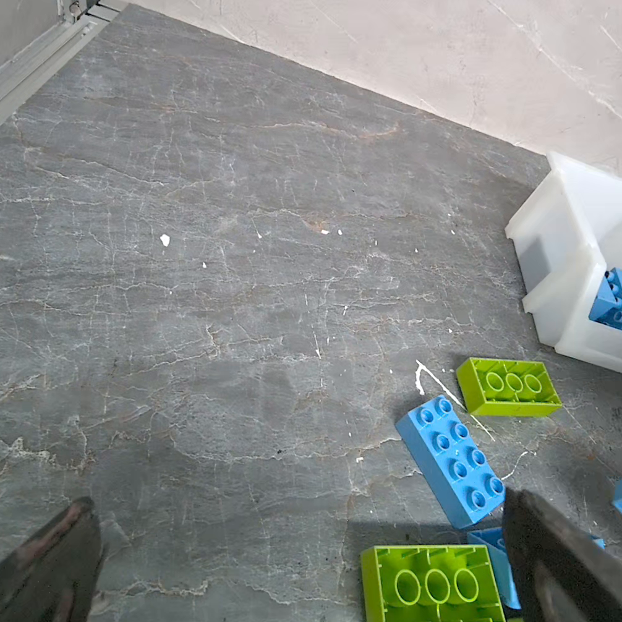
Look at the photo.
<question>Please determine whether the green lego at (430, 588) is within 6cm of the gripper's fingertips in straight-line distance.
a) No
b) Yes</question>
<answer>a</answer>
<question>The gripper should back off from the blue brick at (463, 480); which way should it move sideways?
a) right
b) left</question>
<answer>b</answer>
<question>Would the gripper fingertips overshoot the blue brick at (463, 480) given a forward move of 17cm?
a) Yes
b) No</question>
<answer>a</answer>
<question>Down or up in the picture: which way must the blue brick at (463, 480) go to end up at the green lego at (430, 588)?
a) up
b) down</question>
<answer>b</answer>
